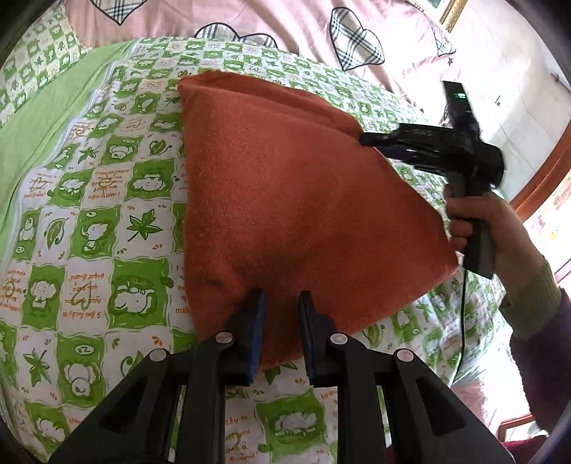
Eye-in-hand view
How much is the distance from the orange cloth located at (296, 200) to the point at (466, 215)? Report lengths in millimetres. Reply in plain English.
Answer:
approx 177 mm
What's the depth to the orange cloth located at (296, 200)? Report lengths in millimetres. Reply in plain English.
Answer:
That's 150 mm.
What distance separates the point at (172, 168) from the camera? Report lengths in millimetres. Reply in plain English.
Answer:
167 mm.
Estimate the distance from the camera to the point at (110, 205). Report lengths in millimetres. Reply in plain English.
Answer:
Approximately 129 mm.
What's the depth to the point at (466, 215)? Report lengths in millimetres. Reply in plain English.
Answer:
That's 163 mm.
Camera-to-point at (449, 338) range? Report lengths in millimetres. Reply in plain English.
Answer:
Estimated at 172 mm.
